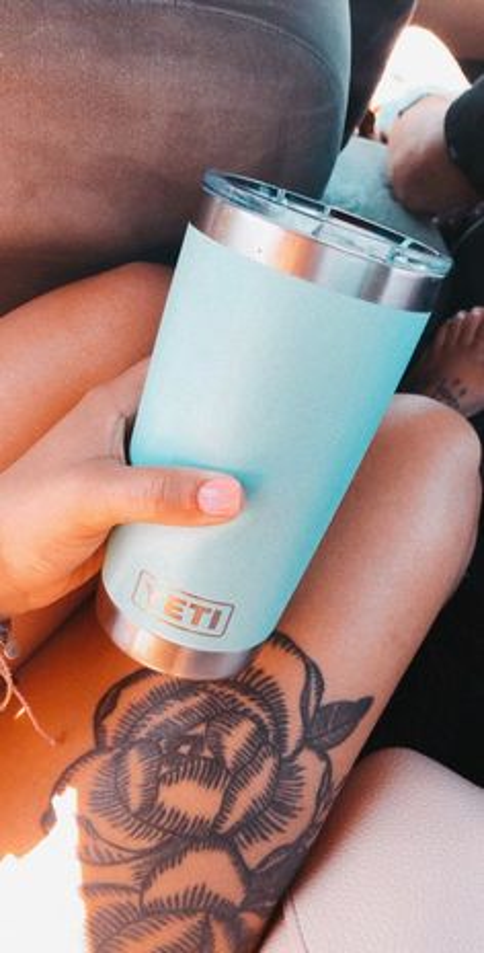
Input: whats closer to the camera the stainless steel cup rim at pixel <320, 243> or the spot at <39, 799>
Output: the stainless steel cup rim at pixel <320, 243>
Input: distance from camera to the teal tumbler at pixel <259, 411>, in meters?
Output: 0.457 m
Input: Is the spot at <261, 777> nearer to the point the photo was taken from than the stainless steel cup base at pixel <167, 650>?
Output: nope
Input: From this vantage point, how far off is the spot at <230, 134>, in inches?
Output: 23.2 in
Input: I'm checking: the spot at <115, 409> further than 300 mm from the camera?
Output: yep
